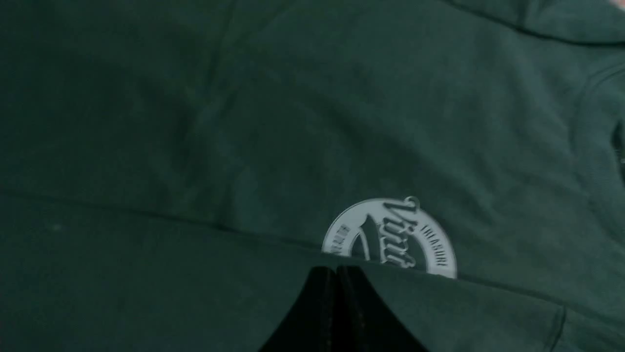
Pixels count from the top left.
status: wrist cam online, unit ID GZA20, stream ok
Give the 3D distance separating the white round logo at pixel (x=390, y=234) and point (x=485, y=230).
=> About 6.1 cm apart.
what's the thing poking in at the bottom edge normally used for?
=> gripping and picking things up
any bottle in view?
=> No, there's no bottle in view.
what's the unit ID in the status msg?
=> GZA20
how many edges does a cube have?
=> 12 edges
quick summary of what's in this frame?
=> Dark green fabric with seams or folds and a partly visible white round logo with lettering, with dark gripper tips at the bottom edge.
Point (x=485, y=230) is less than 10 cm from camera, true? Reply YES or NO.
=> NO
